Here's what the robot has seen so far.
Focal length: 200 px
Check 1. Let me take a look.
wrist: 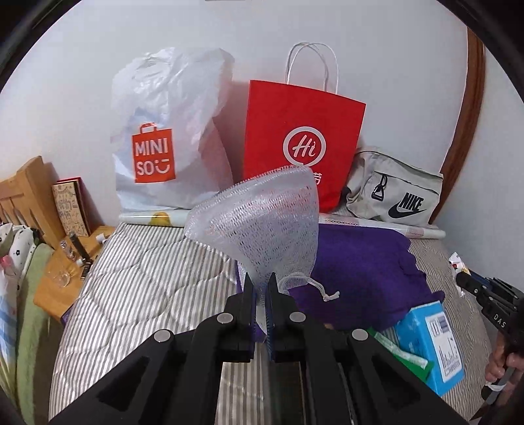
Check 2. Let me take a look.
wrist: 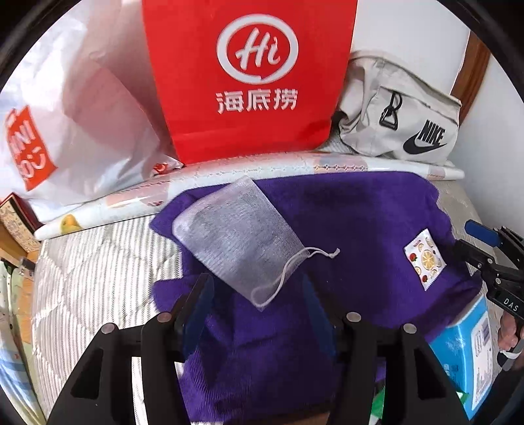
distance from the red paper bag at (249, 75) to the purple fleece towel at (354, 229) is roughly 20.8 cm
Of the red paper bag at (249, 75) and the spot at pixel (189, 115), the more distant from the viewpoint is the spot at pixel (189, 115).
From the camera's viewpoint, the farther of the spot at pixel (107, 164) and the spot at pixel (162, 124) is the spot at pixel (162, 124).
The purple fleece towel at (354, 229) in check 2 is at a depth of 21.2 cm.
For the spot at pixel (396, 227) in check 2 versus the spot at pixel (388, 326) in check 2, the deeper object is the spot at pixel (396, 227) in check 2.
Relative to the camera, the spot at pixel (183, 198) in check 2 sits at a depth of 18.4 cm.
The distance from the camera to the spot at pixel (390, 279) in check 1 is 31.9 cm.
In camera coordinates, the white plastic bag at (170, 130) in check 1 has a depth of 27.2 cm.
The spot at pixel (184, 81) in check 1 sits 24.6 cm from the camera.
